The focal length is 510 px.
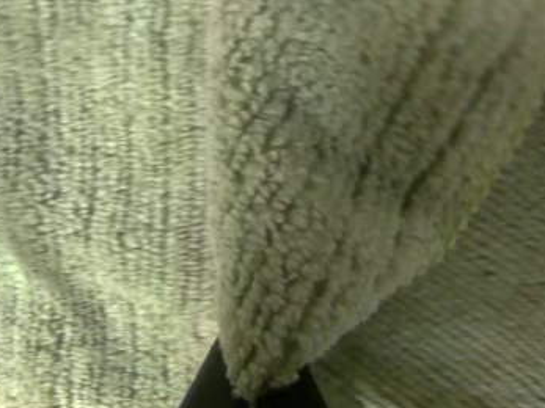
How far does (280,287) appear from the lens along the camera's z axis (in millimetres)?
90

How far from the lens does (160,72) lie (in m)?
0.094

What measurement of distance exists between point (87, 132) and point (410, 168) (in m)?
0.063

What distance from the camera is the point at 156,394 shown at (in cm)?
11.5

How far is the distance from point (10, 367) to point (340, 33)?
10.8 centimetres

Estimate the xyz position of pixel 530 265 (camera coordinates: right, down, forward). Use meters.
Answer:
(0.046, 0.011, 0.093)

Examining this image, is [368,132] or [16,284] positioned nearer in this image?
[368,132]

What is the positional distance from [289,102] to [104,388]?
79mm

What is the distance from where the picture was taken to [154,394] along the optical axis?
11.5 centimetres

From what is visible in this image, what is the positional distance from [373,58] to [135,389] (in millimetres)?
87

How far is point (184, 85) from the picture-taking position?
0.307ft

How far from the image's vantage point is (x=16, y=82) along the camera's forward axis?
0.331 ft

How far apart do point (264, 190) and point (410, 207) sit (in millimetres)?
26

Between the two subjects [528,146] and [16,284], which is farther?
[16,284]

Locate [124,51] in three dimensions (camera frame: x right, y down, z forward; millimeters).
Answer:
(-28, -29, 94)

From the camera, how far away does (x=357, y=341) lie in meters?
0.101

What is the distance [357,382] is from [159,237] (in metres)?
0.049

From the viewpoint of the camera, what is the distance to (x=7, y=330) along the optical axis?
0.390 feet

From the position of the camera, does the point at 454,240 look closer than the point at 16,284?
Yes

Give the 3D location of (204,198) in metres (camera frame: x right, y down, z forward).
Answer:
(-0.013, -0.001, 0.098)

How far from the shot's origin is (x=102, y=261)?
10.7 centimetres
